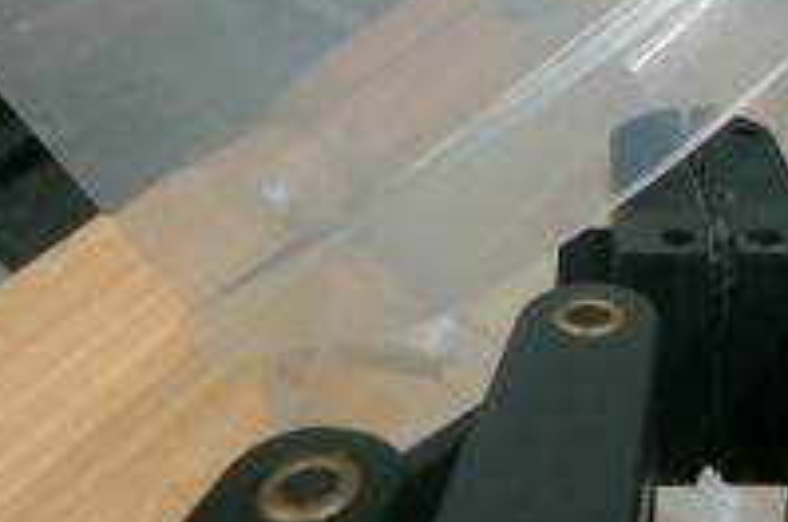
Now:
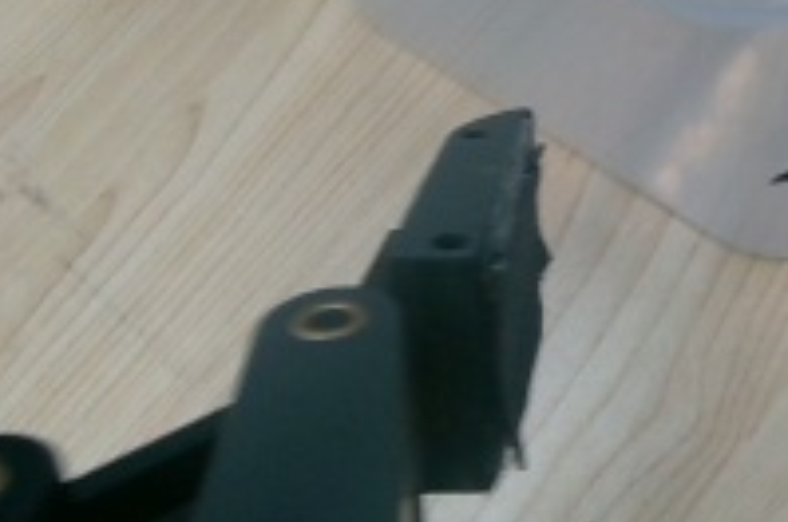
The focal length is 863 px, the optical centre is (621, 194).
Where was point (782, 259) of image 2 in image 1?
out of view
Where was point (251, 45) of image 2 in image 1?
out of view
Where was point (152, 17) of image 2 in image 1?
out of view
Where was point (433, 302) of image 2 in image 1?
on the gripper
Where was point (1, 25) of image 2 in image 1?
out of view
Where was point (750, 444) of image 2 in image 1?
out of view
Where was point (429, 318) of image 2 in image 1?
on the gripper
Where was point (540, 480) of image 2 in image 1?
out of view
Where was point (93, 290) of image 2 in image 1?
out of view
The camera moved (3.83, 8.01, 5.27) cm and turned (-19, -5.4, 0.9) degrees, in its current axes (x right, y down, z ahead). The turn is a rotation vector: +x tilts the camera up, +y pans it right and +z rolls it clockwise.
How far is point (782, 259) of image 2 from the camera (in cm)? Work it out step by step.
In image 1: out of view, so can't triangulate
Estimated depth ≈ 19.0 cm
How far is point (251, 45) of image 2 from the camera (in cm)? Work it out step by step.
In image 1: out of view, so can't triangulate
Estimated depth ≈ 25.3 cm
